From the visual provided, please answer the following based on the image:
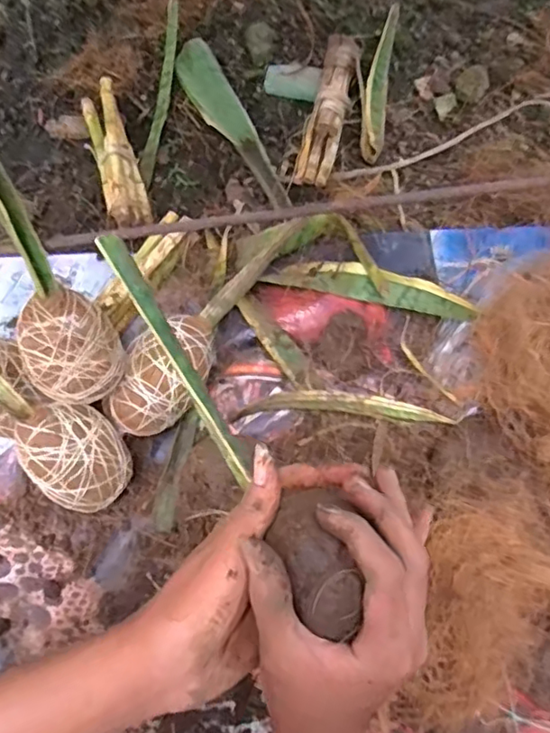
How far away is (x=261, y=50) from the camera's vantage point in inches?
22.68

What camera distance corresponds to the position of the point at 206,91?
1.865 feet

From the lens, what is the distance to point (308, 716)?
11.17 inches

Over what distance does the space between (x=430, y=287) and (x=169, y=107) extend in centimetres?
30.6

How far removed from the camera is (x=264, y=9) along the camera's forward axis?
0.592 metres

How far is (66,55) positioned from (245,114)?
199 mm

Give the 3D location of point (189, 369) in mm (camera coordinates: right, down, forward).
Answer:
(-43, 1, 297)

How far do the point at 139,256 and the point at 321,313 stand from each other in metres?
0.165

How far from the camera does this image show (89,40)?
59.0 cm

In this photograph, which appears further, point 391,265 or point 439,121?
point 439,121

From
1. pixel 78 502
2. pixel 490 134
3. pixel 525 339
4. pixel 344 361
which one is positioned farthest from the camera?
pixel 490 134

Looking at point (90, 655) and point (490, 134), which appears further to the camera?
point (490, 134)

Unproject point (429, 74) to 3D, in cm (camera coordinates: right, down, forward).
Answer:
(15.0, -28.3, 57.6)

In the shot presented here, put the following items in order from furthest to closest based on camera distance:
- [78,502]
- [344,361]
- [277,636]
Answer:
[344,361] → [78,502] → [277,636]

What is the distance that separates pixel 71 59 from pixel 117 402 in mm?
359

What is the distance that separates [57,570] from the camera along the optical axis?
47.6 centimetres

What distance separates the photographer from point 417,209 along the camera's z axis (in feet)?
1.765

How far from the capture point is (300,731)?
288mm

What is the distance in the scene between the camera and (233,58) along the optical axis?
582 millimetres

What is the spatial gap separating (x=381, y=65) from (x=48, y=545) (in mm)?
527

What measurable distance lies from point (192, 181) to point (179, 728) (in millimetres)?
459

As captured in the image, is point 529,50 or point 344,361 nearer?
point 344,361

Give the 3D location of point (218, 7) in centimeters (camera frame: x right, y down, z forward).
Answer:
(-5.7, -36.1, 59.7)
